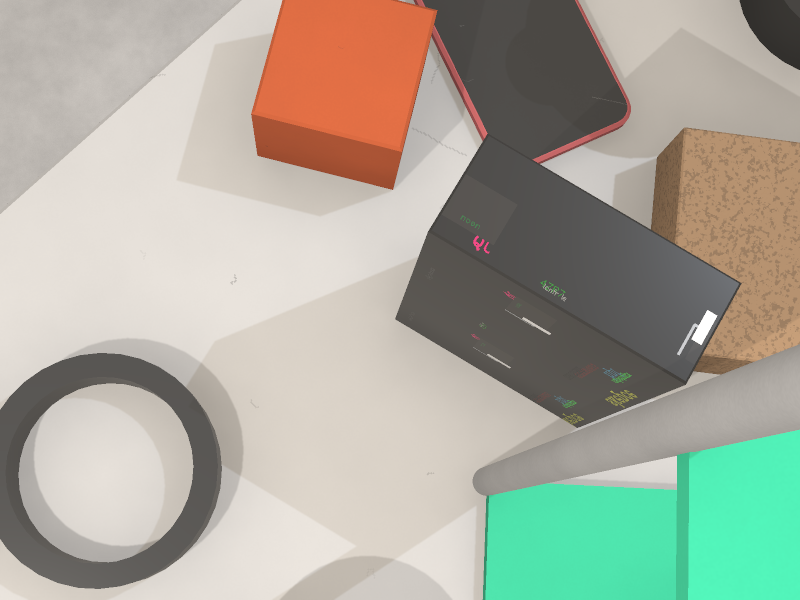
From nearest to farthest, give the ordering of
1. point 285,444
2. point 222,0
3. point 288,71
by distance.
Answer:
point 288,71
point 285,444
point 222,0

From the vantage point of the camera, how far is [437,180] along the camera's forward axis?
594 millimetres

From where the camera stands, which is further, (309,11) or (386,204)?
(386,204)

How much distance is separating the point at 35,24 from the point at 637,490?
1.090m

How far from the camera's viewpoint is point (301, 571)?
0.560 metres

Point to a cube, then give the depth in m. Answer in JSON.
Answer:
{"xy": [342, 86], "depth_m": 0.533}

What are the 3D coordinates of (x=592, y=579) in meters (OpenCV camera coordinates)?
(0.082, 0.119, 0.559)

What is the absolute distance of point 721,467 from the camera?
262mm

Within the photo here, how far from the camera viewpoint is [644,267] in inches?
16.29

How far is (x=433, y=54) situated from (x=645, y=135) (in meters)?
0.104

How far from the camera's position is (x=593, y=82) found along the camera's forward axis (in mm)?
598

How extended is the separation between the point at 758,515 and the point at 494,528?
0.306m

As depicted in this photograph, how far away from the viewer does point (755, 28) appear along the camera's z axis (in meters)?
0.612

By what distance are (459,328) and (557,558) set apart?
11.4 centimetres

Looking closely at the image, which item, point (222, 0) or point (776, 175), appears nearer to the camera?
point (776, 175)

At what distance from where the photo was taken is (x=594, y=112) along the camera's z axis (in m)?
0.596

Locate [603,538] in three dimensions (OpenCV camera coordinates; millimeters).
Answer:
(87, 102, 562)

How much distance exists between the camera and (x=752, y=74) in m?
0.613
